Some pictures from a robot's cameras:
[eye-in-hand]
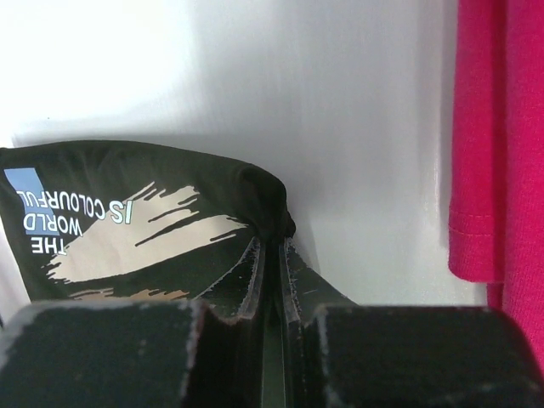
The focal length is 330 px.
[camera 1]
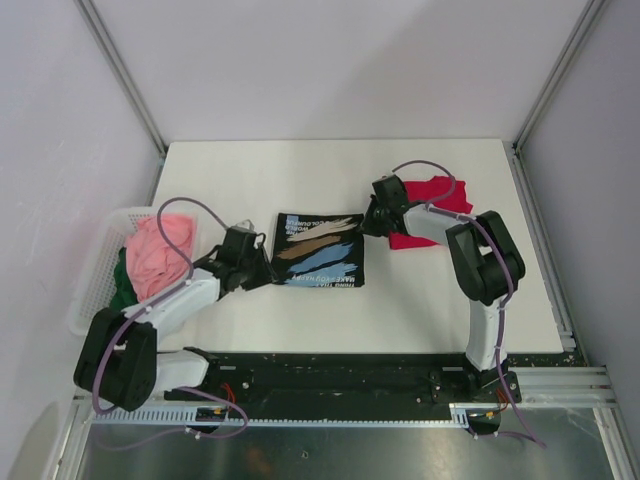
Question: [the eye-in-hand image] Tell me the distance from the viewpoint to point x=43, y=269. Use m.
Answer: Roughly 0.257m.

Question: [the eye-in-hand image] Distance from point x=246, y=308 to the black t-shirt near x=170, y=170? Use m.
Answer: Roughly 0.129m.

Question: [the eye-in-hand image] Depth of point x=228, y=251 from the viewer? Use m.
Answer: Roughly 0.182m.

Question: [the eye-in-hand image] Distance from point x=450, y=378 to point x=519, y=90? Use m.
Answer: Roughly 0.098m.

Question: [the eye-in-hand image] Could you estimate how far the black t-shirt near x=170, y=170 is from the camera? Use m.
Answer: Roughly 0.184m.

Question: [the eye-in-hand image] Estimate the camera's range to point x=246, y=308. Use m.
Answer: Roughly 0.073m.

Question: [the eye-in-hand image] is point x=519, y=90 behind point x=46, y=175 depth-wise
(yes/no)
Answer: No.

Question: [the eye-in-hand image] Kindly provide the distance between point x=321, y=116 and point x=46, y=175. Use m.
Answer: Roughly 0.193m.

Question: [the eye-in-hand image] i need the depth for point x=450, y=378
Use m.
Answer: Roughly 0.031m.

